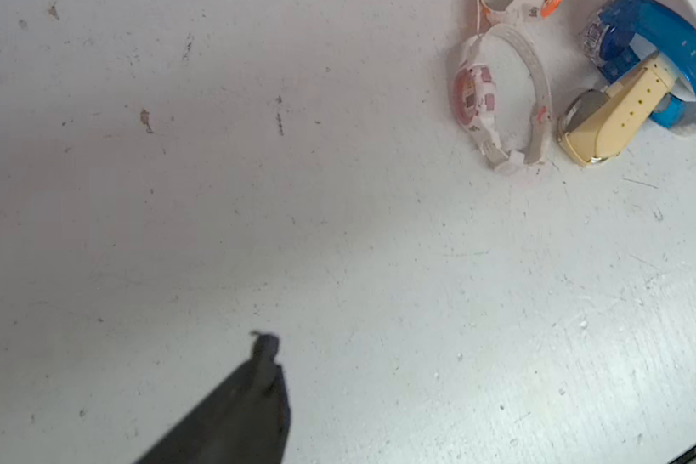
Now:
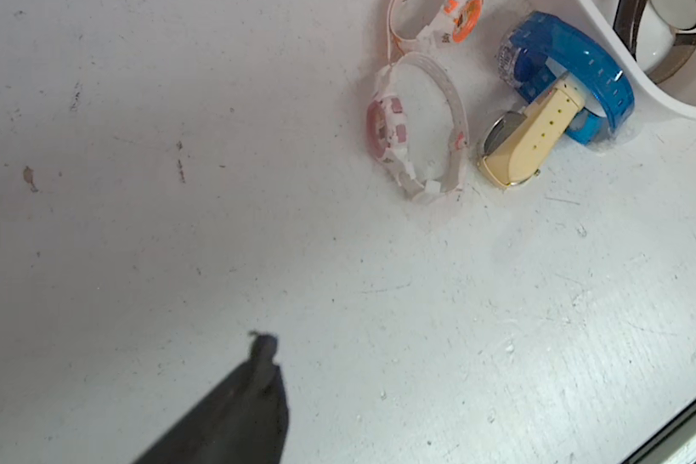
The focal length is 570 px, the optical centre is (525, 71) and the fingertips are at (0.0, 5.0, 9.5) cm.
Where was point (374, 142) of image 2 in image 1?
[460, 110]
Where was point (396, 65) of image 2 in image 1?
[484, 35]
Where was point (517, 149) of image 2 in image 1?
[605, 126]
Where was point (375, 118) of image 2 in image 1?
[463, 86]
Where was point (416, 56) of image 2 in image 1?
[504, 28]
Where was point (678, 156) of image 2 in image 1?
out of view
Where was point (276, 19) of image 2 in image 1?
out of view
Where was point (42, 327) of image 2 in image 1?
[152, 259]
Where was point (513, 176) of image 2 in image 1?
[599, 153]
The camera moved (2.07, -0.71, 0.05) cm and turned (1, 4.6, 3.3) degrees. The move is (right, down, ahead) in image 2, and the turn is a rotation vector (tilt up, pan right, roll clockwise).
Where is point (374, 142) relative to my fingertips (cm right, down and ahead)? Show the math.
Same point in image 1: (460, 110)
Lens distortion: small
Corrected for the turn = (460, 110) rotated by (-1, -4.6, -3.3) degrees = (416, 126)
Shift in x = 416 - 374 = 42 px
Pixels from centre = 416 - 525 = -109 px
Depth = (focal length * move right - pixels from centre * move ahead) / shift = (570 * 2.07 - (-109) * 0.05) / 42 = (1179.9 - (-5.45)) / 42 = 1185.35 / 42 = 28.2 cm
Right of the camera ~ -7.5 cm
Down from the camera ~ 3.3 cm
Offset = (right, down, depth) - fingertips = (-7.5, 3.3, 28.2) - (0.0, 5.0, 9.5) = (-7.5, -1.7, 18.7) cm
Would closing now pinch that exact spot? no
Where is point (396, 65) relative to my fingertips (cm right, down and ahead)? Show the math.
Same point in image 1: (484, 35)
Lens distortion: small
Corrected for the turn = (484, 35) rotated by (-1, -4.6, -3.3) degrees = (436, 48)
Shift in x = 436 - 396 = 40 px
Pixels from centre = 436 - 525 = -89 px
Depth = (focal length * move right - pixels from centre * move ahead) / shift = (570 * 2.07 - (-89) * 0.05) / 40 = (1179.9 - (-4.45)) / 40 = 1184.35 / 40 = 29.6 cm
Right of the camera = (x - centre x) * depth / focal length = (396 - 525) * 29.6 / 570 = -6.7 cm
Down from the camera = (y - centre y) * depth / focal length = (65 - 71) * 29.6 / 570 = -0.3 cm
Offset = (right, down, depth) - fingertips = (-6.7, -0.3, 29.6) - (0.0, 5.0, 9.5) = (-6.7, -5.3, 20.1) cm
Would closing now pinch that exact spot? no
